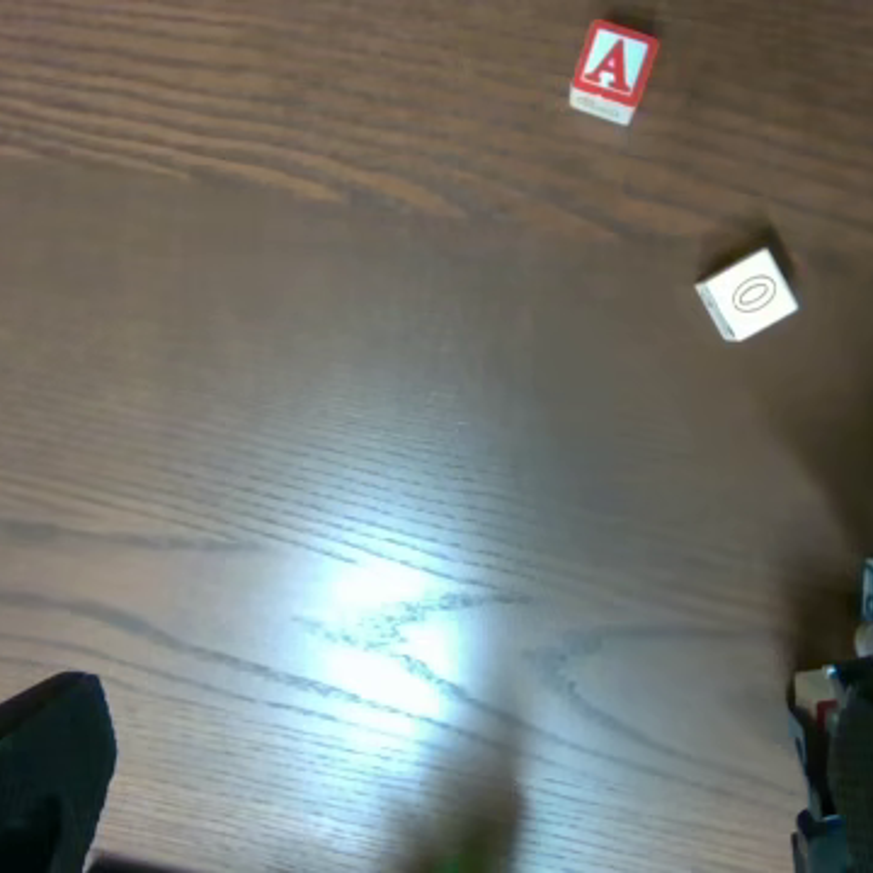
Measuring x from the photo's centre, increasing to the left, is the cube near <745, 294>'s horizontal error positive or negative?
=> negative
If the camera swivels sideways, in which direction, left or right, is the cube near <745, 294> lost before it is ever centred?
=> left
